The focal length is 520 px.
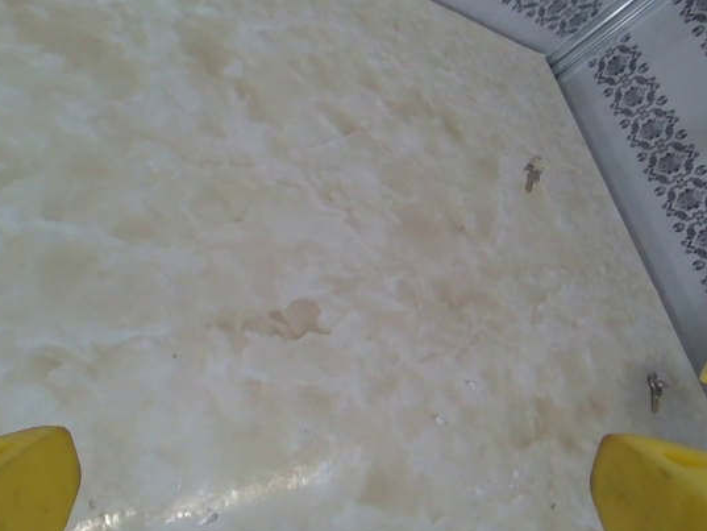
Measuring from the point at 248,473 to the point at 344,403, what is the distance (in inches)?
3.10

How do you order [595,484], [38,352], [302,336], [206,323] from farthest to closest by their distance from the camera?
[302,336] → [206,323] → [38,352] → [595,484]

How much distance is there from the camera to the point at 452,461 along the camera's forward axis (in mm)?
363

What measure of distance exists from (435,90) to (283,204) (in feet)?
0.96

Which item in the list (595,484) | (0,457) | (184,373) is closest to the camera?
(0,457)

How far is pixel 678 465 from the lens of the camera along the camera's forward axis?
0.259 feet

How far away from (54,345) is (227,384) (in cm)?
9.0

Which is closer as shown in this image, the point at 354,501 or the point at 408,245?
the point at 354,501

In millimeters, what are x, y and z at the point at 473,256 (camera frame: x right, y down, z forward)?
(110, -9, 485)

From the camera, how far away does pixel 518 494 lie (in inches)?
15.29

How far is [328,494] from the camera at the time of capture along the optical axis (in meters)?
0.29

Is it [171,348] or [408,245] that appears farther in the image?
[408,245]

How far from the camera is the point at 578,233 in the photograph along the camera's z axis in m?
0.65

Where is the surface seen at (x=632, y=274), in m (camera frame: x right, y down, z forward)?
(0.366, 0.012, 0.692)

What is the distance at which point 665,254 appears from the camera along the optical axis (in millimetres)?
761

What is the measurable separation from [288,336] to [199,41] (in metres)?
0.24

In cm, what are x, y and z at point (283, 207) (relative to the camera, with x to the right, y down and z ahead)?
(-5.0, -4.1, 36.8)

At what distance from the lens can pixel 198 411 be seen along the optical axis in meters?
0.27

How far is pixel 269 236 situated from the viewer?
349mm

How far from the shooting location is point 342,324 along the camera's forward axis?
0.35 m

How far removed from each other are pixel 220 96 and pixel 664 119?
683 millimetres

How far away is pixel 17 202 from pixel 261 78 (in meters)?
0.22

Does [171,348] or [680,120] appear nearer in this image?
[171,348]
